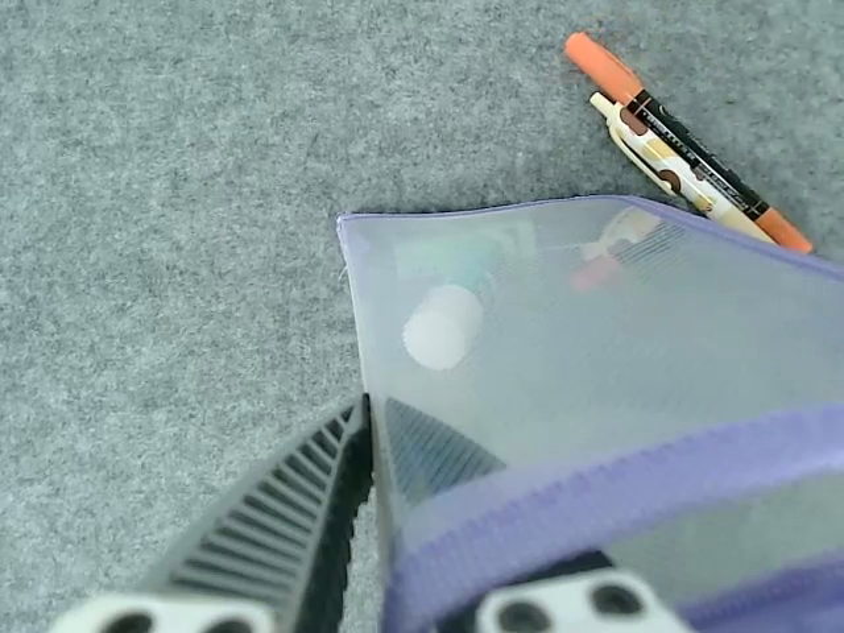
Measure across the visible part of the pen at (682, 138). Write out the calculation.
Actual size ≈ 13.7 cm
Opposite edges: (569, 37), (807, 251)
Size in pixels = √((807 − 569)² + (251 − 37)²) = 320 px
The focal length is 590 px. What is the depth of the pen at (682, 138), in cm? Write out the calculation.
Depth = focal length × actual size ÷ size in pixels = 590 × 13.7 ÷ 320 = 25.3 cm
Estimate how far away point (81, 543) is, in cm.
26.7
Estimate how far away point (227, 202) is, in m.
0.276
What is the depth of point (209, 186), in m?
0.277
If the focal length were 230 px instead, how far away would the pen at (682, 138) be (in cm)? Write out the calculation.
Depth = focal length × actual size ÷ size in pixels = 230 × 13.7 ÷ 320 = 9.8 cm
